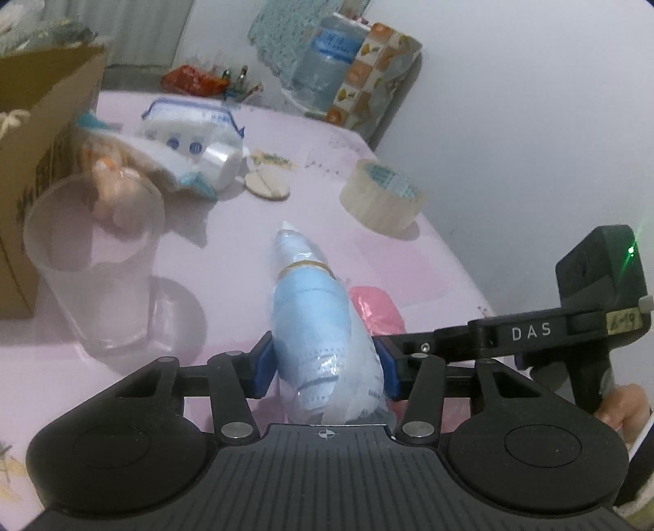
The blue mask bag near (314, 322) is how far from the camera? 5 in
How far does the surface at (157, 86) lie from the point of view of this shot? 62 in
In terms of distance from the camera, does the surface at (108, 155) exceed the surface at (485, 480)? Yes
